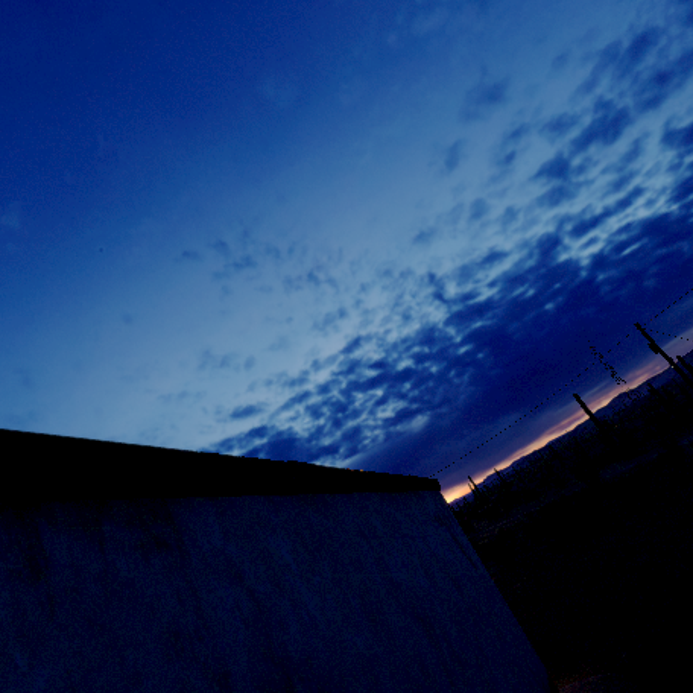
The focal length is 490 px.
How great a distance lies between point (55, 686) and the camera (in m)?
1.45

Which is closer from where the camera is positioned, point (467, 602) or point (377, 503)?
point (377, 503)

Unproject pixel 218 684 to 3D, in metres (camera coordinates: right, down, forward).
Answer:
(-0.57, 1.52, 2.04)

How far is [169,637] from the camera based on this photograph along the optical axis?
1.96 metres

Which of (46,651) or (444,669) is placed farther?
(444,669)

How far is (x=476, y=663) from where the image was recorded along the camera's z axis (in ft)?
18.7

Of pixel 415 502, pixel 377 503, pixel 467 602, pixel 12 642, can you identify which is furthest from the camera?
pixel 415 502

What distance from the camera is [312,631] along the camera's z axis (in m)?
2.96

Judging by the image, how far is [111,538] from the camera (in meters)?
2.01

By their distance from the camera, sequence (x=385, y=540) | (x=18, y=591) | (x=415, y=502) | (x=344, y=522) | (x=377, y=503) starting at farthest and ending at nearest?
(x=415, y=502) > (x=377, y=503) > (x=385, y=540) > (x=344, y=522) > (x=18, y=591)

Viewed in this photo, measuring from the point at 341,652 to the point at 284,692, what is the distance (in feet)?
2.68

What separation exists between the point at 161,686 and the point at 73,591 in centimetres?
52

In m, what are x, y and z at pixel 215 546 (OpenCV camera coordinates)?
(-0.74, 1.15, 2.62)

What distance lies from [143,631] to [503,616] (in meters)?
9.07

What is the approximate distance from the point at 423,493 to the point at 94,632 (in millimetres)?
8204

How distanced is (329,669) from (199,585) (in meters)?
1.16

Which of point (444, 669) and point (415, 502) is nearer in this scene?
point (444, 669)

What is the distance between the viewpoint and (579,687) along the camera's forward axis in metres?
10.2

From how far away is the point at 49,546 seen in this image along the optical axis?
1730 millimetres

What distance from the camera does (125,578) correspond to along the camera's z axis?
195cm

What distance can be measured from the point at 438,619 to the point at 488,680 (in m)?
1.17

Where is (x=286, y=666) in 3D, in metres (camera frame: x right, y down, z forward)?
(-0.33, 1.77, 2.53)

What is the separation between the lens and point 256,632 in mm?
2477
